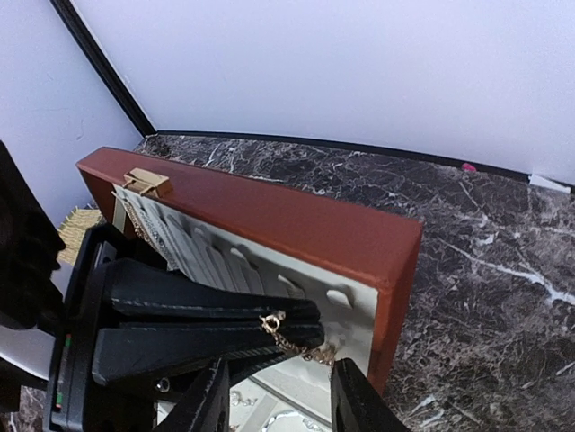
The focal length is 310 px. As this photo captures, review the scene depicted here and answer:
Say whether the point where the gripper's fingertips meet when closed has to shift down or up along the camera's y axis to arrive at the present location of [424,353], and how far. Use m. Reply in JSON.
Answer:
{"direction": "down", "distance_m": 0.072}

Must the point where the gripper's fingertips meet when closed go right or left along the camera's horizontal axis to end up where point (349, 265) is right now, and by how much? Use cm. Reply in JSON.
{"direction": "right", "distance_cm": 1.8}

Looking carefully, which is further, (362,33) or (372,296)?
(362,33)

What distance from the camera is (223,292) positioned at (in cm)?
10.5

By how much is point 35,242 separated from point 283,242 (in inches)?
3.02

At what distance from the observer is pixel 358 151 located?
1.398 feet

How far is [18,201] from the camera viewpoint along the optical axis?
0.063m

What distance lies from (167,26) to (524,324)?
2.105 ft

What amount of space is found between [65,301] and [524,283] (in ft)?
1.193

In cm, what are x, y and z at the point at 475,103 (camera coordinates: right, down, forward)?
(23.7, -13.7, 30.3)

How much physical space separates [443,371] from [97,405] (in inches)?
10.39

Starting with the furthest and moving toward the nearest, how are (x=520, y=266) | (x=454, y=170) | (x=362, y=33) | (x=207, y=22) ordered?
(x=207, y=22) → (x=454, y=170) → (x=362, y=33) → (x=520, y=266)

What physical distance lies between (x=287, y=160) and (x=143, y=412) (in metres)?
0.404

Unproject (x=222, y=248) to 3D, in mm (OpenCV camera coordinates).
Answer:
(-23, 13, 123)

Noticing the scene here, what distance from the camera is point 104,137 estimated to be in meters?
0.664

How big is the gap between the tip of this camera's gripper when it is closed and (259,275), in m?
0.039

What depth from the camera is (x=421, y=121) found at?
370mm

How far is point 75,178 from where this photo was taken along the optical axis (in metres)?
0.624

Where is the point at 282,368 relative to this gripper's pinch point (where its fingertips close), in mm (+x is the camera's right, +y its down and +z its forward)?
(2, 63, 121)

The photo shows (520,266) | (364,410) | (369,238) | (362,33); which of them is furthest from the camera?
(362,33)

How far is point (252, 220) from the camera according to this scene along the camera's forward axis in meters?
0.105

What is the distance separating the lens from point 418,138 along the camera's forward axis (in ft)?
1.294

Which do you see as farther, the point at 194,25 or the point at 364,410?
the point at 194,25

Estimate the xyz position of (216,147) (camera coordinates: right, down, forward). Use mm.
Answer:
(-116, -129, 554)

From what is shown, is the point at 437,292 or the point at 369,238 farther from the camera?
the point at 437,292

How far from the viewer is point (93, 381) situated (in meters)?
0.082

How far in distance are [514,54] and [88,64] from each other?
804mm
